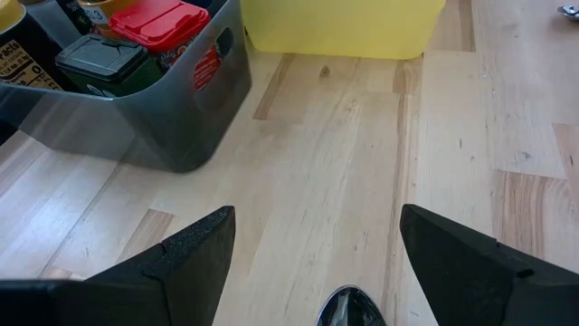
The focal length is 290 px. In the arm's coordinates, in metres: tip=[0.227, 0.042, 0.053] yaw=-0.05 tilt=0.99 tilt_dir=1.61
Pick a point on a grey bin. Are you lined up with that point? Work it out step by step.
Grey bin: at (156, 128)
Spot straight below the gripper: (327, 272)
Error right in the image ≈ -0.098 m
Error up in the image ≈ 0.076 m
Image right, in the arm's axes = (cos(yaw), sin(yaw)) = (cos(-0.05), sin(-0.05)) = (0.999, -0.050)
Image up, in the arm's axes = (-sin(yaw), cos(yaw)) = (0.050, 0.999)
Move = error right * image right + error up * image up = -0.098 * (0.999, -0.050) + 0.076 * (0.050, 0.999) = (-0.094, 0.081) m
Target = tip + move = (0.227, 0.042) + (-0.094, 0.081) = (0.133, 0.123) m
Length of the move = sqrt((-0.094)^2 + 0.081^2) = 0.124 m
Lined up (within 0.02 m)? 0.124 >= 0.02, so no
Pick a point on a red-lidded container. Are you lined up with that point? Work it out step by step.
Red-lidded container: at (161, 23)
Spot straight below the gripper: (327, 272)
Error right in the image ≈ -0.091 m
Error up in the image ≈ 0.131 m
Image right, in the arm's axes = (cos(yaw), sin(yaw)) = (cos(-0.05), sin(-0.05)) = (0.999, -0.050)
Image up, in the arm's axes = (-sin(yaw), cos(yaw)) = (0.050, 0.999)
Move = error right * image right + error up * image up = -0.091 * (0.999, -0.050) + 0.131 * (0.050, 0.999) = (-0.084, 0.135) m
Target = tip + move = (0.227, 0.042) + (-0.084, 0.135) = (0.143, 0.177) m
Length of the move = sqrt((-0.084)^2 + 0.135^2) = 0.159 m
Lined up (within 0.02 m)? 0.159 >= 0.02, so no
